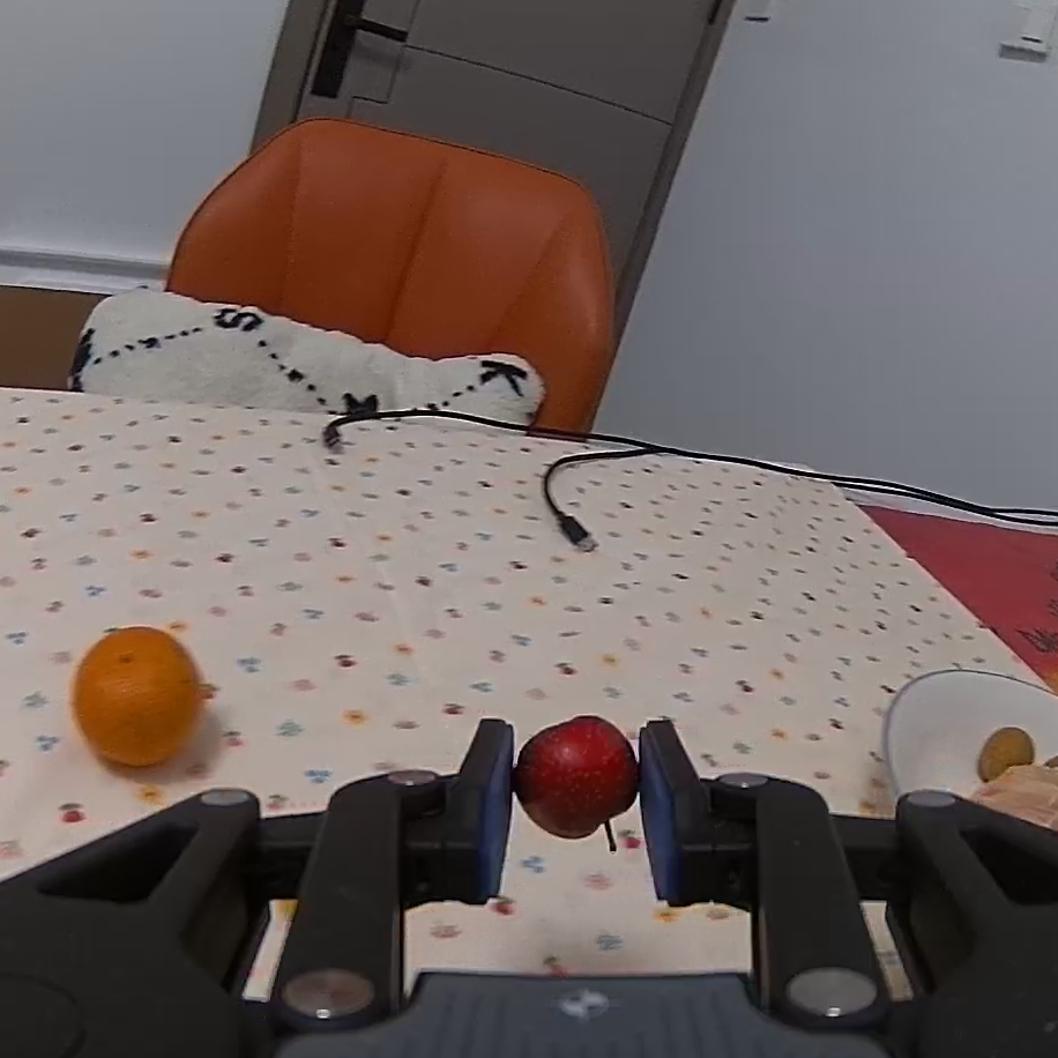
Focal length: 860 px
Estimate the camera's range to the large orange seen at (136, 692).
1) 15.4 inches
2) 8.7 inches
3) 27.2 inches
4) 48.1 inches
2
Measure the width of the small red fruit seen at (579, 775) from the image.
1) 3.8 inches
2) 0.8 inches
3) 0.4 inches
4) 1.8 inches
2
The white plate seen at (938, 723) or the small red fruit seen at (579, 775): which one is nearer the camera?
1) the white plate
2) the small red fruit
2
